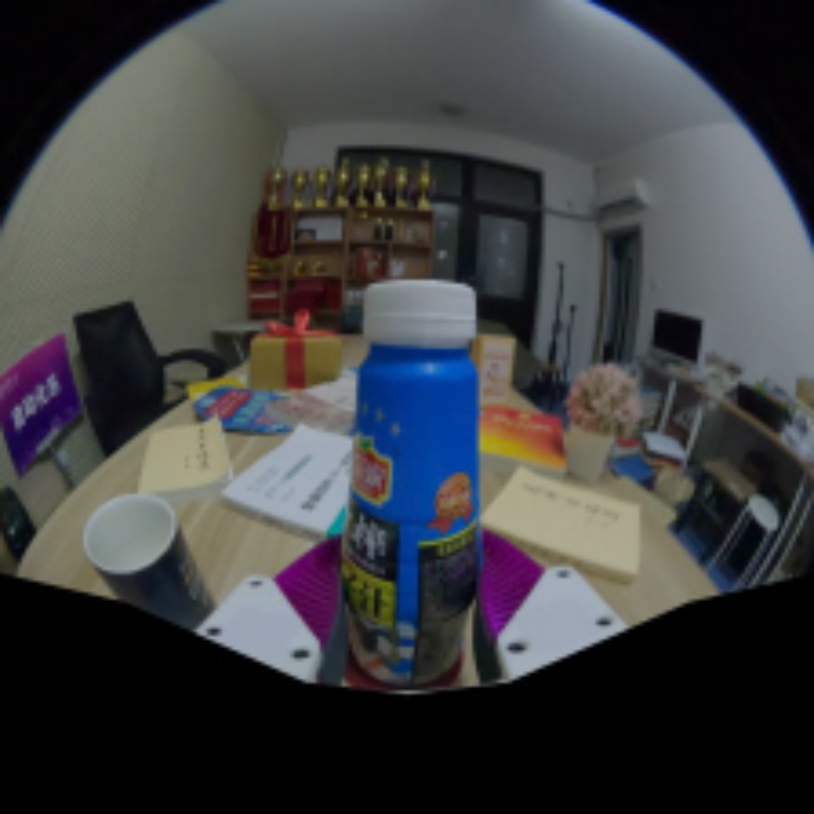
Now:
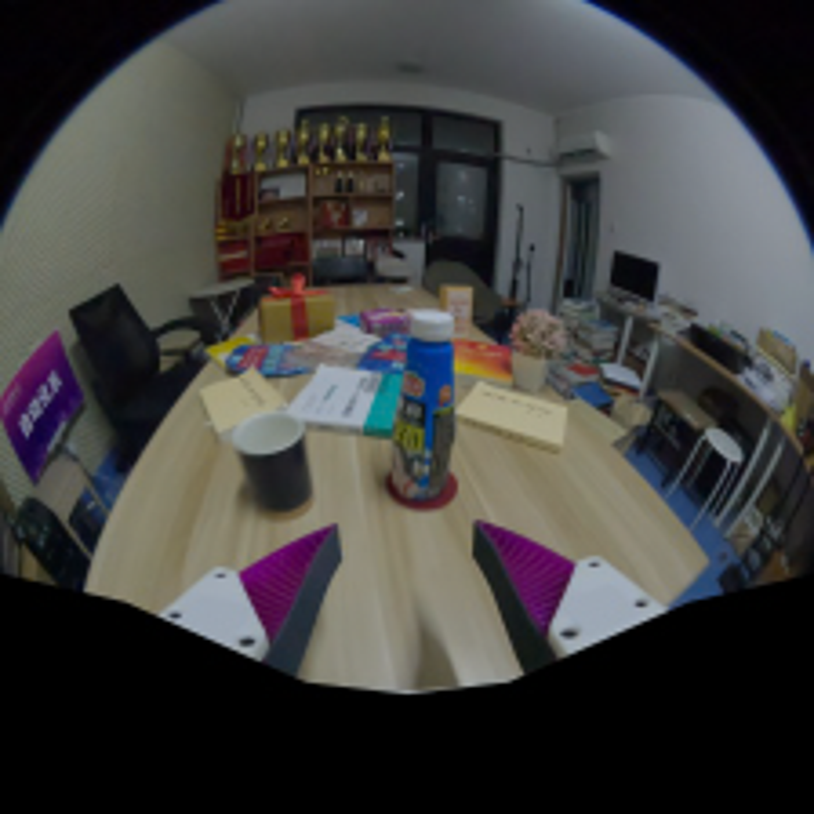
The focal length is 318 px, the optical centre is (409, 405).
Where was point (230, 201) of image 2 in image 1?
[266, 238]
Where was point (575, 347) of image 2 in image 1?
hidden
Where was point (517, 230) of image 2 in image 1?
[558, 290]
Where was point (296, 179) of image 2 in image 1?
[333, 222]
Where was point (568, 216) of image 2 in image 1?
[609, 274]
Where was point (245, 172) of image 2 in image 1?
[282, 209]
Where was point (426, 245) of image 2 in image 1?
hidden
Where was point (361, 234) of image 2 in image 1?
hidden
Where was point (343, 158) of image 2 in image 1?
[382, 203]
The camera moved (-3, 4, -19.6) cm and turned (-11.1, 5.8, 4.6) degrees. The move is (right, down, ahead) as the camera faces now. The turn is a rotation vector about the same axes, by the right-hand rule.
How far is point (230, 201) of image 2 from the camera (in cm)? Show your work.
Same point in image 1: (266, 238)
Lens distortion: too large to triangulate
Depth ~ 228.0 cm
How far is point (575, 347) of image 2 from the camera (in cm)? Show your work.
Same point in image 1: hidden, so can't triangulate
Depth ~ 210.5 cm
